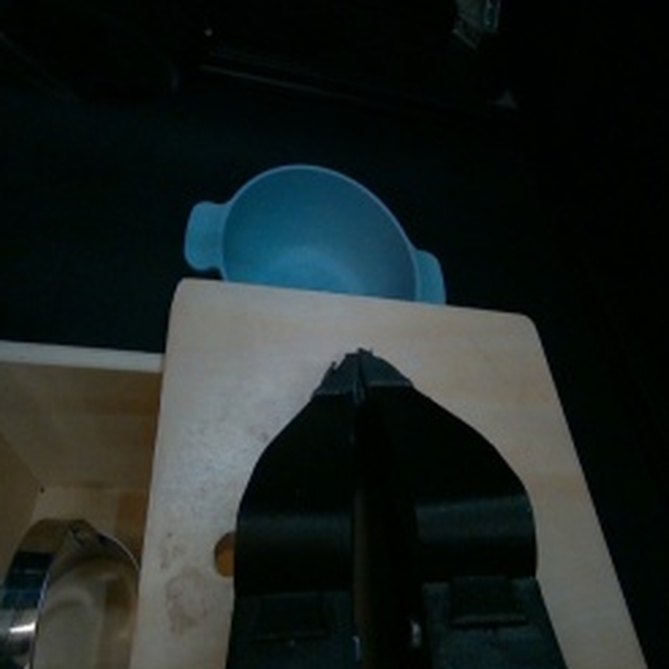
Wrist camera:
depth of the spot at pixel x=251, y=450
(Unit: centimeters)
11.9
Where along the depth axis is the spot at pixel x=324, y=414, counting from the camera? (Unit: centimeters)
10.4
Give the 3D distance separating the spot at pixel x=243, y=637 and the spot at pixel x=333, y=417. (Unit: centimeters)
4.4
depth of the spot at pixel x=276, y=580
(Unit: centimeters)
7.0
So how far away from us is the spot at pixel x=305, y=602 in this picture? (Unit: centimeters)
7.0
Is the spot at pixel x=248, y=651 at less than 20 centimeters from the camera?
yes
